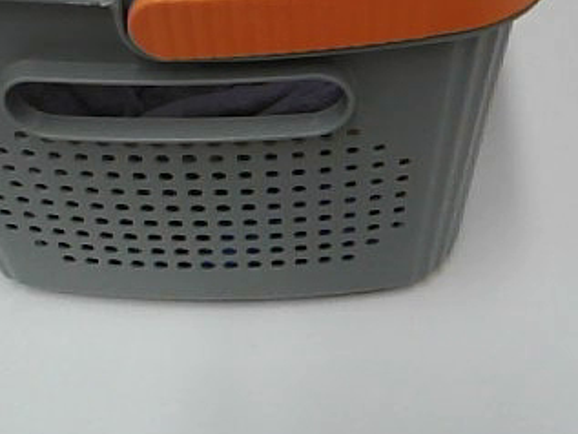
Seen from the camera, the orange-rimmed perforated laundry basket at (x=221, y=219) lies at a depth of 37 cm.
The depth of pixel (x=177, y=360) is 41 cm.
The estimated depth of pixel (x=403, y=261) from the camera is 40 cm.
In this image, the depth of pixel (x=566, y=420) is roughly 38 cm.
